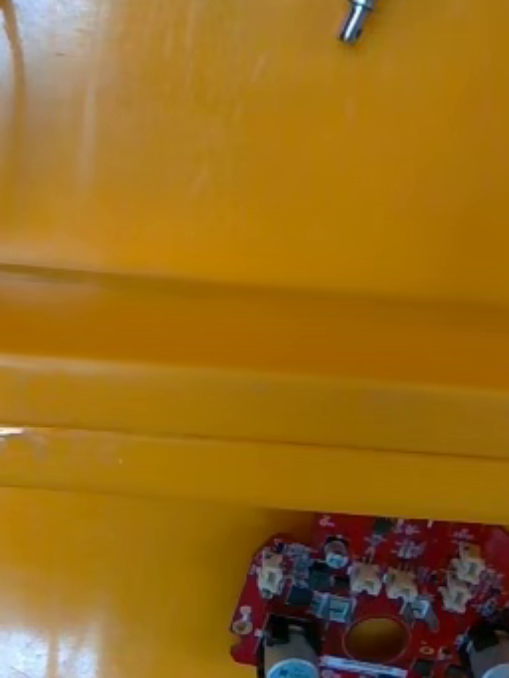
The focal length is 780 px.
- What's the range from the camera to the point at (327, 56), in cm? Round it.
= 21
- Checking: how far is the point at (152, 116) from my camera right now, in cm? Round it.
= 21
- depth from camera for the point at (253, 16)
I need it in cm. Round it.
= 20
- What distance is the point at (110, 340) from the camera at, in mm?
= 168
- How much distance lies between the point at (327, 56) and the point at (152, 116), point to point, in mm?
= 48
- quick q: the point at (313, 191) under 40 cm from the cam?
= yes
